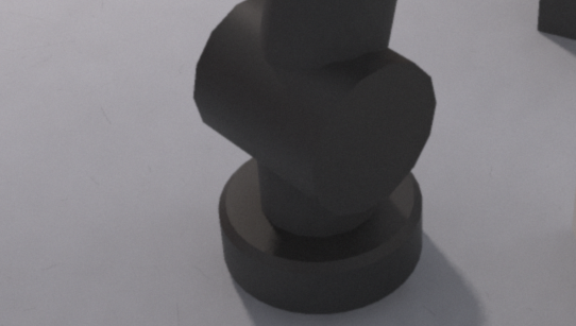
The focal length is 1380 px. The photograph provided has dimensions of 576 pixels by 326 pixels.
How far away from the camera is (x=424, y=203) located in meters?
0.717

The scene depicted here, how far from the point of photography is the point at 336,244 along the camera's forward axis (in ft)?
2.121

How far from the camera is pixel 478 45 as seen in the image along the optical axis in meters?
0.821

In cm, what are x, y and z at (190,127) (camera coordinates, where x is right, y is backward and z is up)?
(-5.5, -77.7, 2.0)

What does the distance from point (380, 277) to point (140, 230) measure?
13.7cm

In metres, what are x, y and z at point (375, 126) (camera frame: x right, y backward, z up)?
(0.039, -0.605, 0.016)

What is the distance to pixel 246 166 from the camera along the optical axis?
694mm

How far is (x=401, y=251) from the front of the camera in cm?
65.2

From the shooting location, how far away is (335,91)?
0.584 m

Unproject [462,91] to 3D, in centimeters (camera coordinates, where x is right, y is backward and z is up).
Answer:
(10.0, -78.7, 4.1)

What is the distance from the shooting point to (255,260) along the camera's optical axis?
2.123ft

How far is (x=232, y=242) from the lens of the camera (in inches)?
25.89

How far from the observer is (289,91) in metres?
0.596
